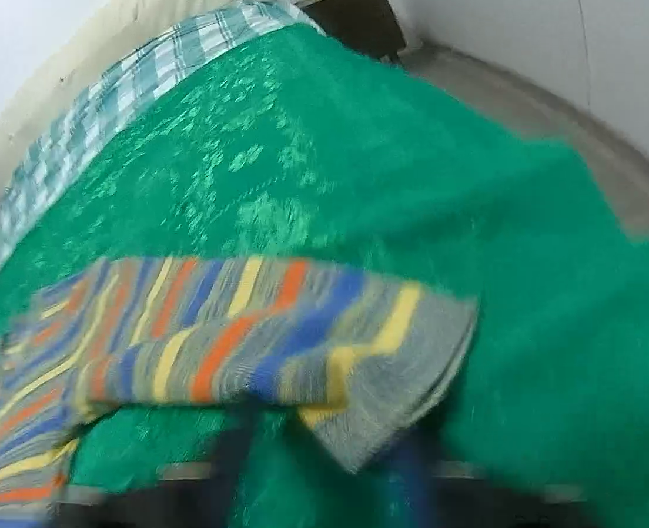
1. Give the pixel coordinates of the sweater. Not visible? Then just say "None".
256,340
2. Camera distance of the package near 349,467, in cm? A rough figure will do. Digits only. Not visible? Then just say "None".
None
3. How far does the camera sit from the spot at 81,186, in cm? A rough figure will do. Digits only.
69
4. how far away is the spot at 556,286 from the camera in this shot
In cm, please. A rough figure will do. Digits only.
11
